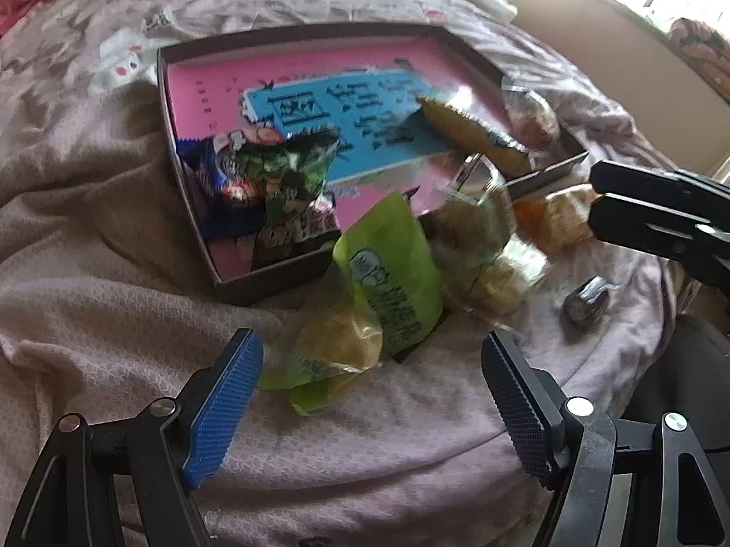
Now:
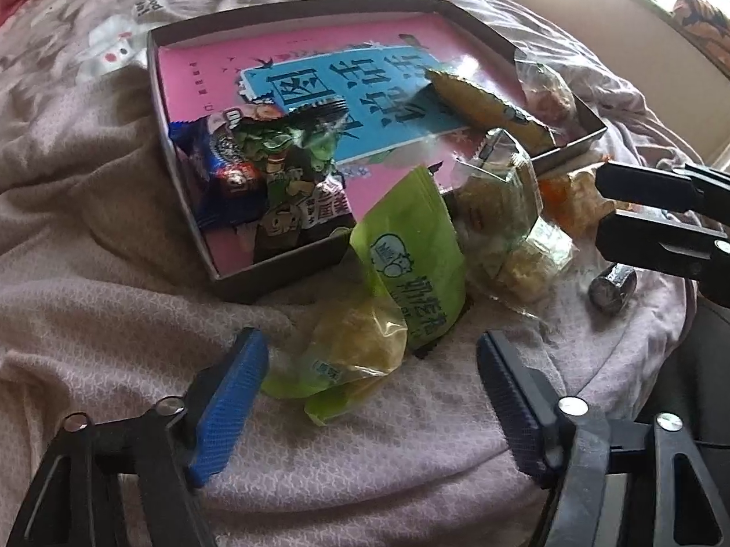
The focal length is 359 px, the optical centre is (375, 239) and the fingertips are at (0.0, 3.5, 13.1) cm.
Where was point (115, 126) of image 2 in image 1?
[126, 139]
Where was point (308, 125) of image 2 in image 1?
[304, 150]
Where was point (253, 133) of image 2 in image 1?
[254, 156]
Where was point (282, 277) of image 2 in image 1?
[277, 284]
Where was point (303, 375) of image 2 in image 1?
[289, 370]
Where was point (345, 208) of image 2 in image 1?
[334, 225]
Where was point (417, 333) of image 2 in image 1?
[394, 338]
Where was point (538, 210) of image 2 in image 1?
[511, 230]
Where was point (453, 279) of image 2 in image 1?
[428, 291]
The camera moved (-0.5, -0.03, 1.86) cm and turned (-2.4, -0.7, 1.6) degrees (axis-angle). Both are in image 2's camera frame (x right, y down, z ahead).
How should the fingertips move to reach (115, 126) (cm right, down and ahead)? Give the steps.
Same point in image 1: (126, 139)
Lens distortion: too large to triangulate
Estimated depth ≈ 15.4 cm
Right of the camera ≈ -14.5 cm
Down from the camera ≈ -6.4 cm
Offset = (right, down, depth) − fingertips = (-14.5, -6.4, 15.4) − (0.0, 3.5, 13.1) = (-14.5, -9.9, 2.3) cm
Is that point where the fingertips would close? no
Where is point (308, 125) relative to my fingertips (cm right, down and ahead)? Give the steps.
Same point in image 1: (304, 150)
Lens distortion: too large to triangulate
Estimated depth ≈ 13.8 cm
Right of the camera ≈ -2.7 cm
Down from the camera ≈ -4.6 cm
Offset = (right, down, depth) − fingertips = (-2.7, -4.6, 13.8) − (0.0, 3.5, 13.1) = (-2.7, -8.1, 0.7) cm
Is that point where the fingertips would close? no
